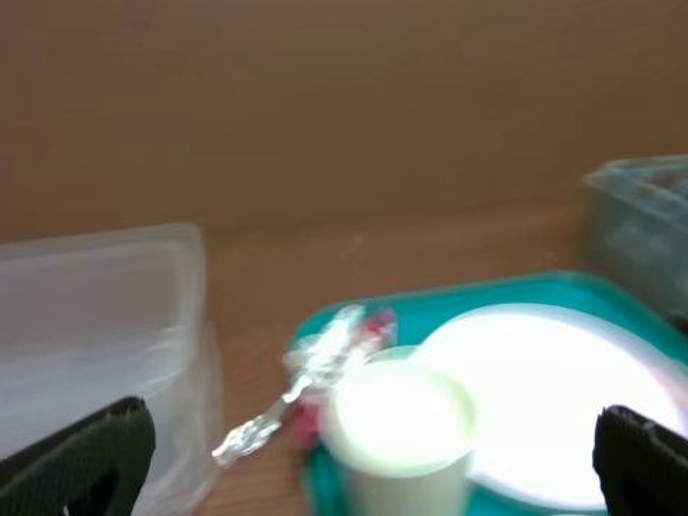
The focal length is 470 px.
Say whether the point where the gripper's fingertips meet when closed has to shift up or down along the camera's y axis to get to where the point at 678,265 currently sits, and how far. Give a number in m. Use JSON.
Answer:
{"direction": "up", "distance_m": 0.027}

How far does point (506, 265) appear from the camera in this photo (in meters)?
0.51

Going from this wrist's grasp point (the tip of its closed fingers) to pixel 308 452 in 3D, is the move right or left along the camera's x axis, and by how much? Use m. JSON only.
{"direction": "left", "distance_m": 0.028}

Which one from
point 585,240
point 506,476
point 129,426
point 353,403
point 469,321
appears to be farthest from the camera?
point 585,240

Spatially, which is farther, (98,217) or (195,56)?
(98,217)

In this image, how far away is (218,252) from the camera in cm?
57.3

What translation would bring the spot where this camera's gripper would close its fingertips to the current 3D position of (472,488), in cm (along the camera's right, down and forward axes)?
(7.0, 10.2, 17.4)

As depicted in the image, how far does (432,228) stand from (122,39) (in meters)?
0.41

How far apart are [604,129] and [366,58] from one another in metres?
0.35

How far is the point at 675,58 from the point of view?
0.60 meters

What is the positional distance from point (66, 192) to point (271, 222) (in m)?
0.25

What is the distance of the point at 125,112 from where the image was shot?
0.55 meters

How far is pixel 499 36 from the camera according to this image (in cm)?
55.7

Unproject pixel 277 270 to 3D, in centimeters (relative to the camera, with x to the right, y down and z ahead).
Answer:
(-7.3, 1.4, 52.5)

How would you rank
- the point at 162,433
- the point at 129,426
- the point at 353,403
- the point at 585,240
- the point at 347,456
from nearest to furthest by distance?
the point at 129,426
the point at 347,456
the point at 353,403
the point at 162,433
the point at 585,240

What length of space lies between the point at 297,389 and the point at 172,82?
1.299 ft

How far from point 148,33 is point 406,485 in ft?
1.72

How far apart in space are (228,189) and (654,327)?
0.49 metres

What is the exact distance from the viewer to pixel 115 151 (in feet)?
1.87

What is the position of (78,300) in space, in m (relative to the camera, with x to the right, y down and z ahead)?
(-0.208, 0.033, 0.378)

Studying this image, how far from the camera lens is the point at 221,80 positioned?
545 mm

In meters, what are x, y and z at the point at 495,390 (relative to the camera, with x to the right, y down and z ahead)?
(0.111, 0.097, 0.334)

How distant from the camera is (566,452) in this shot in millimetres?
282

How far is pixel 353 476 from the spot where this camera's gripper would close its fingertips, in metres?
0.13

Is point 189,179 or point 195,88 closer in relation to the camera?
point 195,88

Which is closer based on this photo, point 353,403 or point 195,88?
point 353,403

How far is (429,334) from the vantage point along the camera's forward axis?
39.9 centimetres
